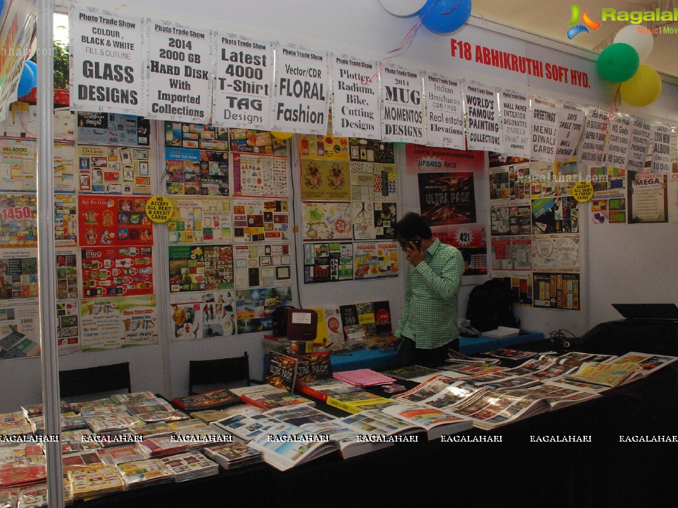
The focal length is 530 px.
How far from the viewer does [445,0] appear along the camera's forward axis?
2.27 meters

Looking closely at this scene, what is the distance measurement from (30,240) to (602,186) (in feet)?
14.5

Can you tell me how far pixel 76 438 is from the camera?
193cm

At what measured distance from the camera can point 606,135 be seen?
10.9 feet

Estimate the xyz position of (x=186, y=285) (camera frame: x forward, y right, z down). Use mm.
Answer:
(3833, -1100, 228)

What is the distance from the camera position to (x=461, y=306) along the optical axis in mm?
5374

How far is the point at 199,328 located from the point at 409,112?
2.32m

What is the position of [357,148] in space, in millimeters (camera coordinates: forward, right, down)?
(4688, 161, -926)

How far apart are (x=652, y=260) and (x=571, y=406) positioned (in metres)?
2.63

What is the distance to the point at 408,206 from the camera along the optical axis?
503cm

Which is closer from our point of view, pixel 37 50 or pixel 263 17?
pixel 37 50

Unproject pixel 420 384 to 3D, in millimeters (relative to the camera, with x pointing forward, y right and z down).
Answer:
(2546, 387, 624)

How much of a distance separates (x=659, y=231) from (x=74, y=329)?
14.5 feet

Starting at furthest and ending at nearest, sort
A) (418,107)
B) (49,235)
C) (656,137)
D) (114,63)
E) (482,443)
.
1. (656,137)
2. (418,107)
3. (482,443)
4. (114,63)
5. (49,235)

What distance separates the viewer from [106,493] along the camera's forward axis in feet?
4.93

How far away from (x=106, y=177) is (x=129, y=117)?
445 mm

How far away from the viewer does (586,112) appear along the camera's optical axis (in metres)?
3.22

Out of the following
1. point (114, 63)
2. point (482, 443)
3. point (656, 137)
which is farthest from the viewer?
point (656, 137)

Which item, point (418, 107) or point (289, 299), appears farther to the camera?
point (289, 299)

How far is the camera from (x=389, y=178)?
16.0ft

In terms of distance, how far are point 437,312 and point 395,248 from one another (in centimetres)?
149

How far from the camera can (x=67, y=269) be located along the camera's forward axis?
342 cm

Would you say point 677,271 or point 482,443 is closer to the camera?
point 482,443
